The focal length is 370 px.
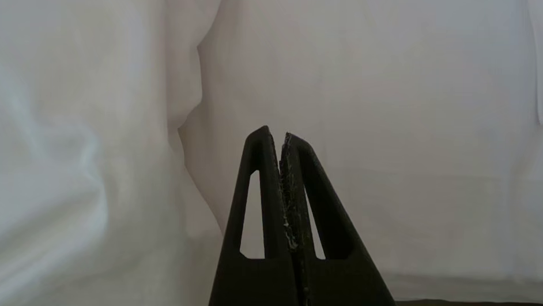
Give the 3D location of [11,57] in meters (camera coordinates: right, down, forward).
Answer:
(-0.136, -0.050, 0.186)

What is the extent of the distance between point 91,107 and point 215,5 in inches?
4.27

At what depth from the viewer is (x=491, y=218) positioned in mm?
204

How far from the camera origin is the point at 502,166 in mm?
199

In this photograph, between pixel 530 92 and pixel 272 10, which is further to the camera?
pixel 272 10

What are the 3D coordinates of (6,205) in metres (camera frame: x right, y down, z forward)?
(-0.139, 0.027, 0.184)

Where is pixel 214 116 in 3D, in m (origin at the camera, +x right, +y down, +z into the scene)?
(-0.037, -0.023, 0.235)

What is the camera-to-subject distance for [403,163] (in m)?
0.209

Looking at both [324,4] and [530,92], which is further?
[324,4]

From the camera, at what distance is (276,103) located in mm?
228

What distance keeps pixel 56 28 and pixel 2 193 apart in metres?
0.092

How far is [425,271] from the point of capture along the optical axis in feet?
0.737

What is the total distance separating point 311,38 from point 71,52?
0.138 metres

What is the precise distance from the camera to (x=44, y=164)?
18.8 cm

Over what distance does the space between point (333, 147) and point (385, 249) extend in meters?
0.068

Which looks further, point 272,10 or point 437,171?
point 272,10

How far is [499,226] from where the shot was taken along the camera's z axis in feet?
0.669

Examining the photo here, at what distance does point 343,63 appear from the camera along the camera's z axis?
0.223 metres

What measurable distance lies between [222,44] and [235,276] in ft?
0.633

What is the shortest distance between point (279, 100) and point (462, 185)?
4.43 inches

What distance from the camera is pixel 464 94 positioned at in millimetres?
204
